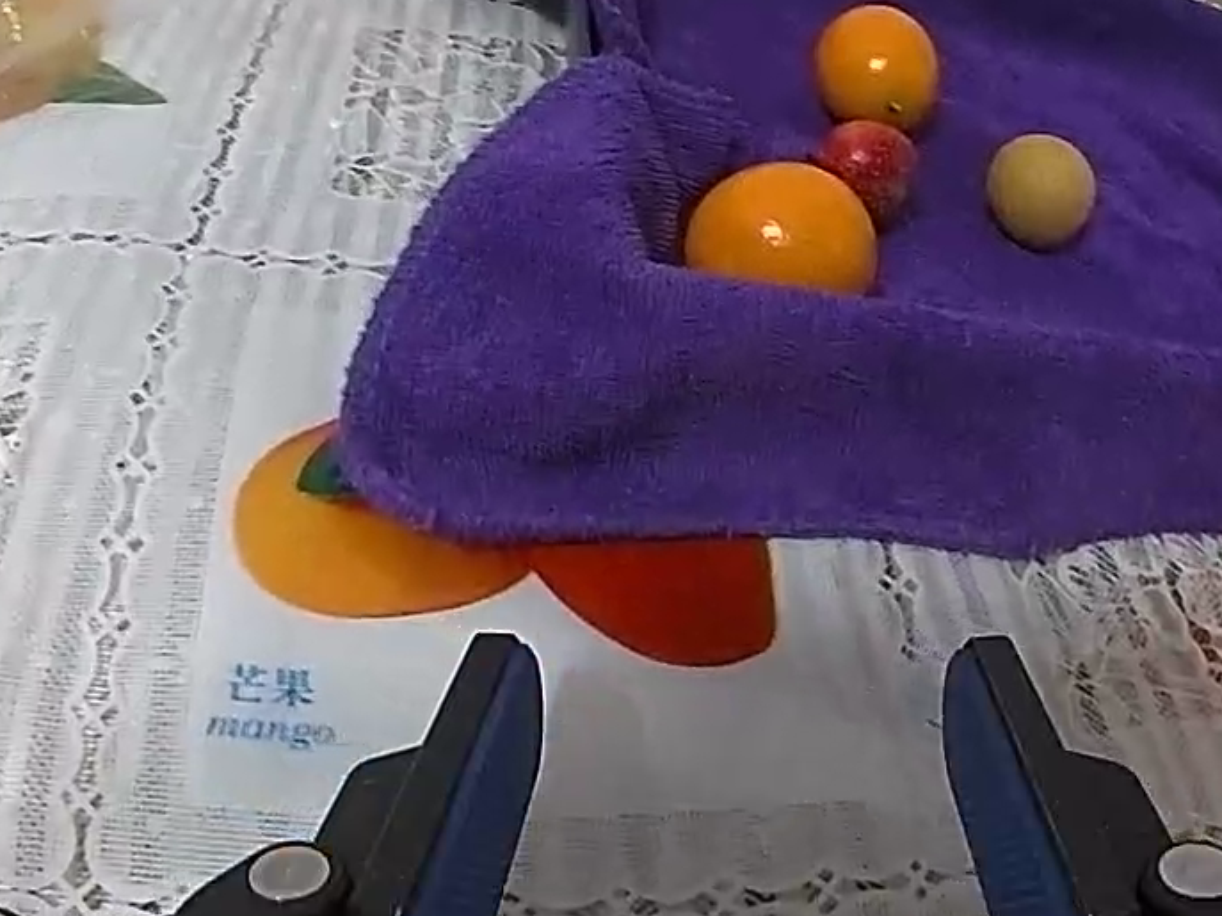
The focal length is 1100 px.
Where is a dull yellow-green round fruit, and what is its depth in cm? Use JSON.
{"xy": [1041, 189], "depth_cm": 24.7}
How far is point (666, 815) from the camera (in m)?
0.137
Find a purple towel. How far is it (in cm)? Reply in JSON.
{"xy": [546, 374], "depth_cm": 15.9}
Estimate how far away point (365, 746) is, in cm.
13.1
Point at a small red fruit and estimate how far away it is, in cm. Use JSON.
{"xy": [872, 157], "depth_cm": 23.1}
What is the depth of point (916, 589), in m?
0.181
